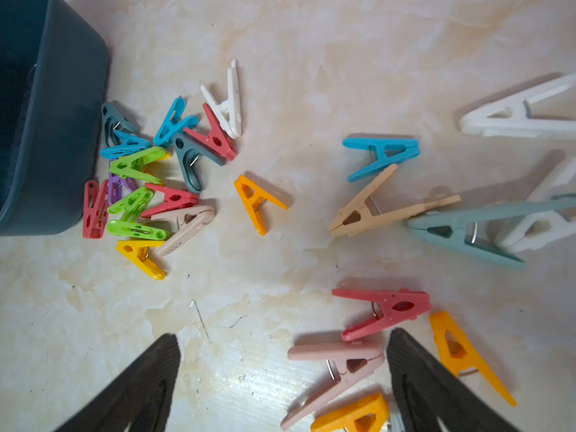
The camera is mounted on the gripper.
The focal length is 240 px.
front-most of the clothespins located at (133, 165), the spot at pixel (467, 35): the spot at pixel (467, 35)
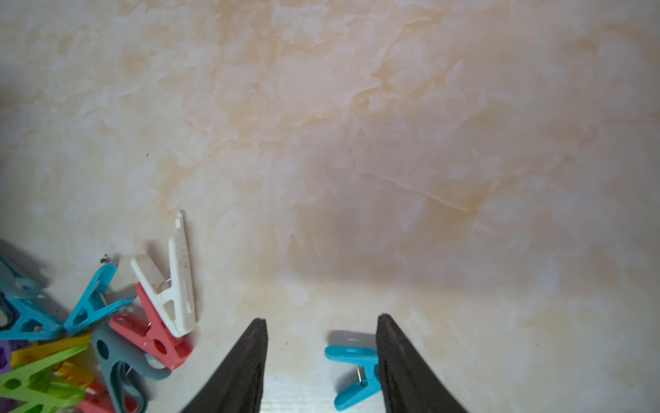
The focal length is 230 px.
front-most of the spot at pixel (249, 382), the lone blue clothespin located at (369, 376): the spot at pixel (249, 382)
